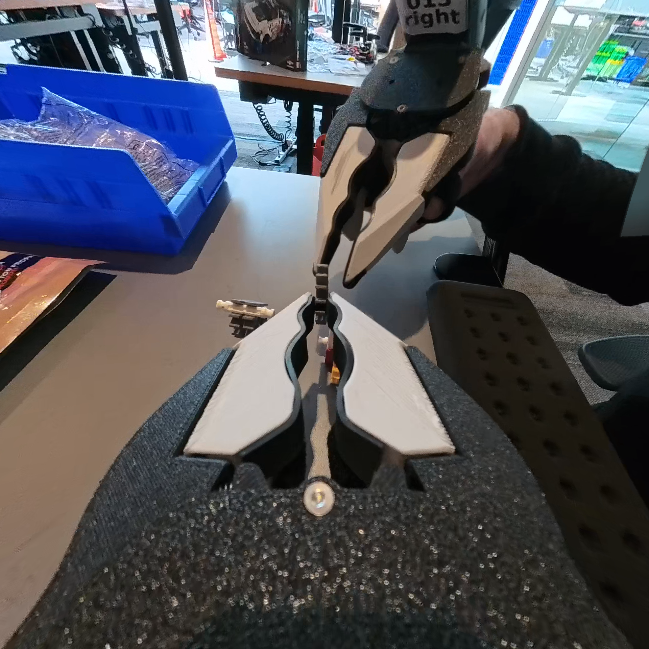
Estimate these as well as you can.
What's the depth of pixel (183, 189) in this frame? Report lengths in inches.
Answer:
10.6
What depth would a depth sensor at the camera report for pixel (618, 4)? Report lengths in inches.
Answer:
99.0
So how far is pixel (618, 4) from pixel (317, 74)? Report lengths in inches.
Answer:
141.1
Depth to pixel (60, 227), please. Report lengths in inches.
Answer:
10.2
